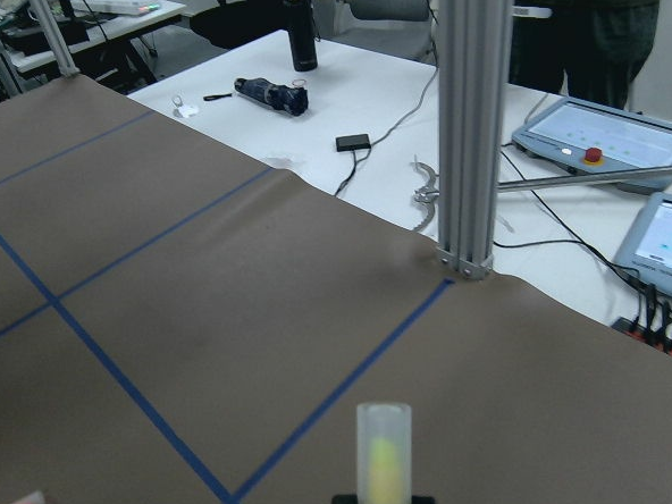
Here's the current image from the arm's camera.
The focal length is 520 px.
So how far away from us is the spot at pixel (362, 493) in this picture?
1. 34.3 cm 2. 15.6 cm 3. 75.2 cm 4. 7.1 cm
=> 2
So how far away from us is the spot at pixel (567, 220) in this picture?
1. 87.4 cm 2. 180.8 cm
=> 1
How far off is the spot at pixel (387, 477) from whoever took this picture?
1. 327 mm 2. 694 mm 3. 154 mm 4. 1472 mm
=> 3
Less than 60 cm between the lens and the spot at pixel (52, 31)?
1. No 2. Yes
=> 1
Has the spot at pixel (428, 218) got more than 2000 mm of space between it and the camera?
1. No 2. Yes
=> 1
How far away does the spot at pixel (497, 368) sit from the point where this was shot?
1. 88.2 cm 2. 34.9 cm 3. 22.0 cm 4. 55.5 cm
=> 4
